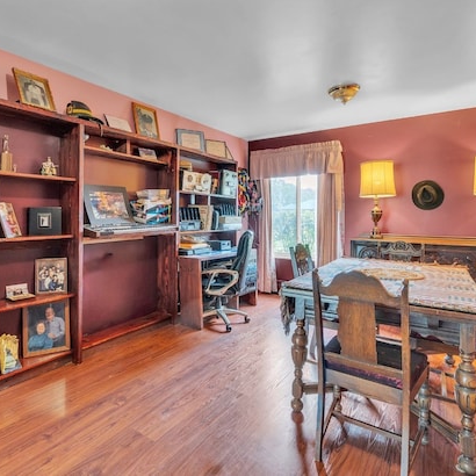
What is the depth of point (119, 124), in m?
3.016
